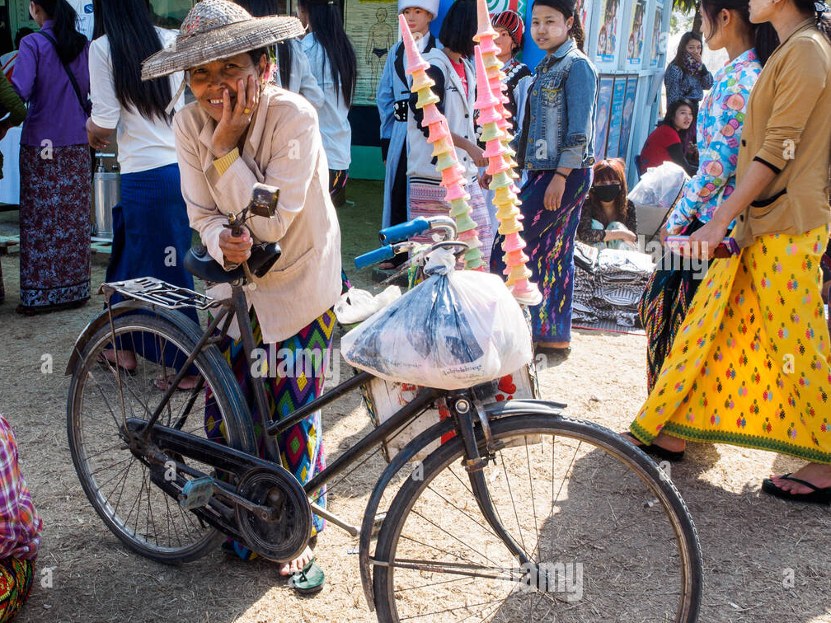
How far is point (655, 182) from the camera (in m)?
5.941
